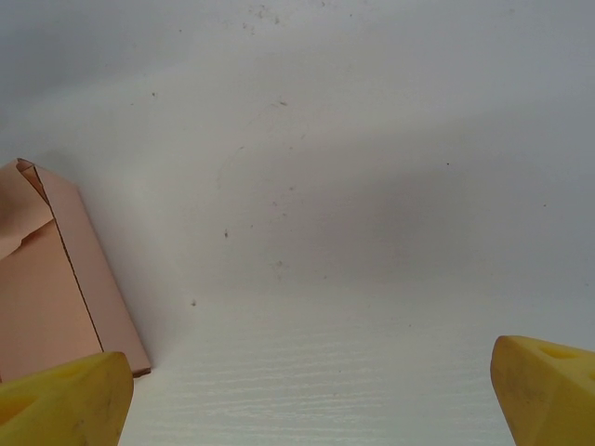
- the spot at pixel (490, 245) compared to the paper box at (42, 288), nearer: the spot at pixel (490, 245)
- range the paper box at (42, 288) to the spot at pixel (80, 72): 171 millimeters
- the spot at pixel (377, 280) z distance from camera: 207 millimeters
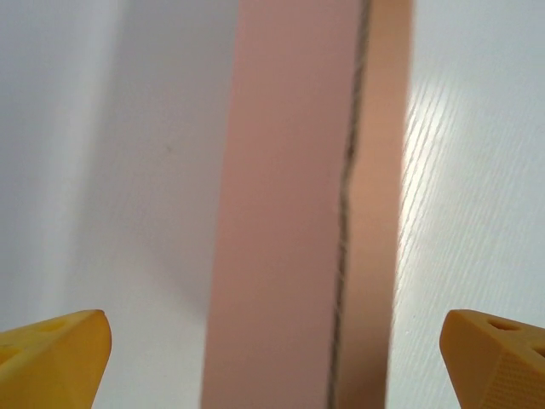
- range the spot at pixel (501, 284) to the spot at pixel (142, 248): 211 millimeters
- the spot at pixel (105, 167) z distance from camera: 177 millimeters
